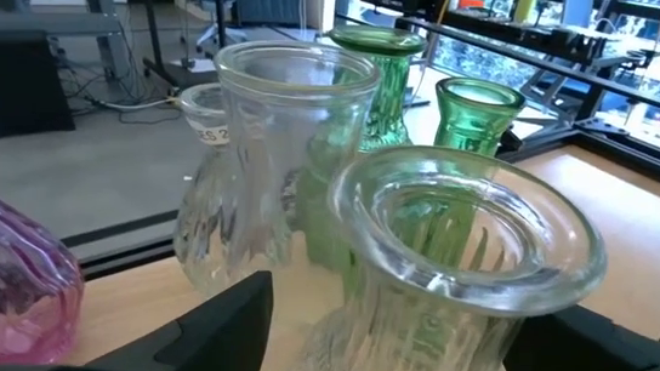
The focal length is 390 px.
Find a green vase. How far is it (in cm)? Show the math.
Pixel: (481, 106)
Edge pixels: (440, 108), (511, 123)
Apparent size = sqrt((511 - 440)**2 + (123 - 108)**2) = 73 px
True size ~ 2.8 cm
Distance = focal length * true size / apparent size = 390 * 2.8 / 73 = 15.0 cm
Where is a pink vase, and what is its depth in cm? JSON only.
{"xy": [15, 275], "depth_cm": 15.0}
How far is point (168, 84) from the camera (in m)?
2.739
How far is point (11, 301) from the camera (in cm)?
15.0
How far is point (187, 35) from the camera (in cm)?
314.3
